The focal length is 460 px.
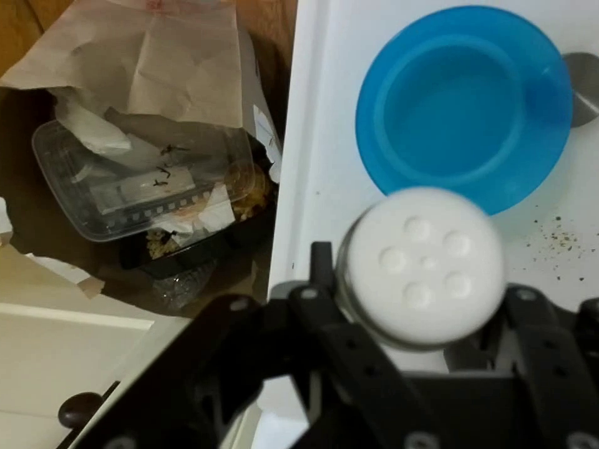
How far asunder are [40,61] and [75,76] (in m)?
0.049

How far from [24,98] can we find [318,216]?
1.082 ft

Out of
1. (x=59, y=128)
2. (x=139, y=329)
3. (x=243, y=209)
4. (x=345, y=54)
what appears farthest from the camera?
(x=139, y=329)

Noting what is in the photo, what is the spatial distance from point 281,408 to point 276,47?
1.027 meters

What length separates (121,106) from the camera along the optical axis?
42.7 cm

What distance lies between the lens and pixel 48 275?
1109 millimetres

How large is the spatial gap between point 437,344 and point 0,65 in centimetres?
163.9

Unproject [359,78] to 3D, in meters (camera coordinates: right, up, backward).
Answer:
(0.040, 0.097, -0.304)

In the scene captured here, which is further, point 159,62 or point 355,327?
point 159,62

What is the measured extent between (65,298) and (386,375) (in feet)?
3.494

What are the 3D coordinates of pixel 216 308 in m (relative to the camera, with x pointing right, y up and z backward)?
(-0.021, -0.022, -0.118)

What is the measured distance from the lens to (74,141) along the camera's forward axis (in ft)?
1.680

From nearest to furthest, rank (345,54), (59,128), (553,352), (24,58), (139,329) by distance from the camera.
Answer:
(553,352)
(345,54)
(24,58)
(59,128)
(139,329)

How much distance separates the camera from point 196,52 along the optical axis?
533mm

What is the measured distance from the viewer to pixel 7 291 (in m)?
1.029

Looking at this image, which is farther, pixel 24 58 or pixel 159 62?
pixel 159 62

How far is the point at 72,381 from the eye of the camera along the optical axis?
758 mm

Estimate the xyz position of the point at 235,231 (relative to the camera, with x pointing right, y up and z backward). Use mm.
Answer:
(-80, -8, -576)

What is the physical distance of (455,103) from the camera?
297 millimetres

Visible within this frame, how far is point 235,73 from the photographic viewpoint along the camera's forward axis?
1.719 ft

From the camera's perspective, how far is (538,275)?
1.086ft

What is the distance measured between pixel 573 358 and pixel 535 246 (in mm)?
258

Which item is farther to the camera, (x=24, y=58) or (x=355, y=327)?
(x=24, y=58)
